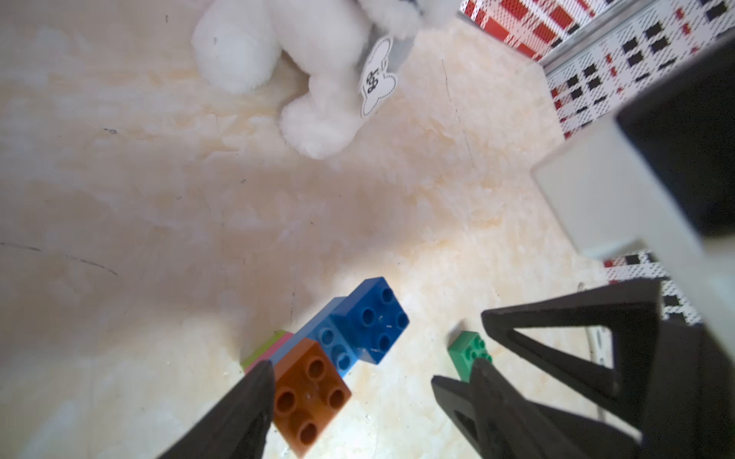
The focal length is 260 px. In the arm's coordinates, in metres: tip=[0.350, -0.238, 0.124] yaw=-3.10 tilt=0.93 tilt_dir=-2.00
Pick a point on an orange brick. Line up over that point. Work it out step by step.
Orange brick: at (312, 393)
Where the gripper would land: (335, 361)
Error right in the image ≈ -0.009 m
Error up in the image ≈ -0.012 m
Image right, in the arm's axes = (cos(yaw), sin(yaw)) = (cos(-3.10), sin(-3.10)) = (-0.999, -0.042)
Image up, in the arm's axes = (-sin(yaw), cos(yaw)) = (0.042, -0.999)
Move = error right * image right + error up * image up = -0.009 * (-0.999, -0.042) + (-0.012) * (0.042, -0.999) = (0.008, 0.012) m
New position = tip + move = (0.350, -0.238) + (0.008, 0.012) = (0.358, -0.226) m
Length of the move = sqrt(0.008^2 + 0.012^2) = 0.014 m
Lined up to begin with (within 0.02 m)? 0.014 < 0.02, so yes
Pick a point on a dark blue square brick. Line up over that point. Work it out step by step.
Dark blue square brick: at (371, 319)
Where the gripper would land: (335, 361)
Error right in the image ≈ 0.018 m
Error up in the image ≈ 0.017 m
Image right, in the arm's axes = (cos(yaw), sin(yaw)) = (cos(-3.10), sin(-3.10)) = (-0.999, -0.042)
Image up, in the arm's axes = (-sin(yaw), cos(yaw)) = (0.042, -0.999)
Move = error right * image right + error up * image up = 0.018 * (-0.999, -0.042) + 0.017 * (0.042, -0.999) = (-0.017, -0.018) m
New position = tip + move = (0.350, -0.238) + (-0.017, -0.018) = (0.333, -0.256) m
Length of the move = sqrt((-0.017)^2 + (-0.018)^2) = 0.025 m
Lined up to begin with (within 0.02 m)? 0.025 >= 0.02, so no
